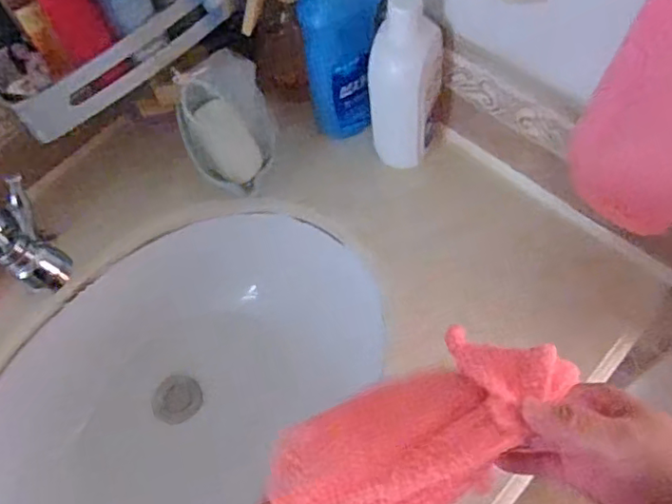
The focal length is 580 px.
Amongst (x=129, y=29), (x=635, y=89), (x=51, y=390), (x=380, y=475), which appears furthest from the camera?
(x=51, y=390)

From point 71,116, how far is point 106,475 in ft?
1.287

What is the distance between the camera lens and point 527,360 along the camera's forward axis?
32.6 cm

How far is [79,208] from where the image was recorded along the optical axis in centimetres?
64.9

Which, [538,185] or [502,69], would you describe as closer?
[502,69]

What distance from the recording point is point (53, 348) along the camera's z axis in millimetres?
647

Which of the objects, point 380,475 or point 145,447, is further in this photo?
point 145,447

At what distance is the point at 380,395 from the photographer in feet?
1.160

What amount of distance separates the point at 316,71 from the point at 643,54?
12.49 inches

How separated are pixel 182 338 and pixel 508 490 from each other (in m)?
0.415

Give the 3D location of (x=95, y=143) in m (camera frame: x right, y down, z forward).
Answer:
(-0.255, -0.113, 0.654)

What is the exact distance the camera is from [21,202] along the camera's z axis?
1.709 feet

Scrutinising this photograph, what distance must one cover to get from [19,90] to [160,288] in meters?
0.268

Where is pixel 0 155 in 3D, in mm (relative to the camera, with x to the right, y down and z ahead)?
(-330, -93, 610)

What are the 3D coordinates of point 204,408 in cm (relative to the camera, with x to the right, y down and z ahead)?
(-15.9, 19.2, 70.8)

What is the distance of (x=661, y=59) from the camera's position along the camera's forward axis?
34.7 cm

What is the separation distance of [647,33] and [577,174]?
119mm

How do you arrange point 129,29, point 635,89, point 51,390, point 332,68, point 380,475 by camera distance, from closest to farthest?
point 380,475 → point 635,89 → point 129,29 → point 332,68 → point 51,390

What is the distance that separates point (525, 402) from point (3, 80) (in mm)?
456

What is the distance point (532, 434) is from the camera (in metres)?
0.303

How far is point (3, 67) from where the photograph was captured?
481 mm

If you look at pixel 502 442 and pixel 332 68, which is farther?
pixel 332 68

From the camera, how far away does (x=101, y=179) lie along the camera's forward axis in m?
0.656
